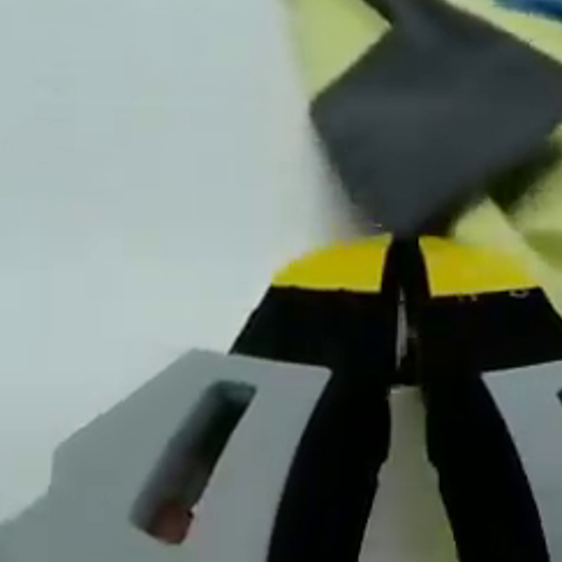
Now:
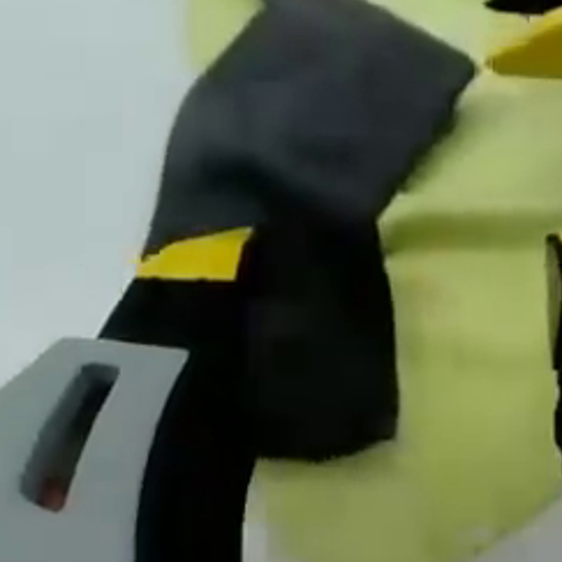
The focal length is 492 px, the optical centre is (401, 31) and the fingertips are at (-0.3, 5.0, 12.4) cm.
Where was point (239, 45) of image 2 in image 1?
[370, 55]
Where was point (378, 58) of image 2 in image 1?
[502, 87]
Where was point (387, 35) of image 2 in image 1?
[514, 66]
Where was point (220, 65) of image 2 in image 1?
[352, 73]
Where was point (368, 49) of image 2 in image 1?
[492, 77]
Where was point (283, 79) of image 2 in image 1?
[413, 94]
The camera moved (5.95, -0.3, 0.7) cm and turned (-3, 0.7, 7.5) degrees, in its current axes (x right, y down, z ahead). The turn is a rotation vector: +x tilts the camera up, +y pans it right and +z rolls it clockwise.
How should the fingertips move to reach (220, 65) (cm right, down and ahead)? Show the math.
Match in image 1: (352, 73)
Lens distortion: too large to triangulate
Depth by eye ~ 24.6 cm
Right of the camera ~ -9.5 cm
Down from the camera ~ 1.8 cm
Offset = (right, down, depth) - fingertips = (-9.5, 1.8, 24.6) - (-0.3, 5.0, 12.4) = (-9.2, -3.2, 12.2) cm
Between the fingers? no
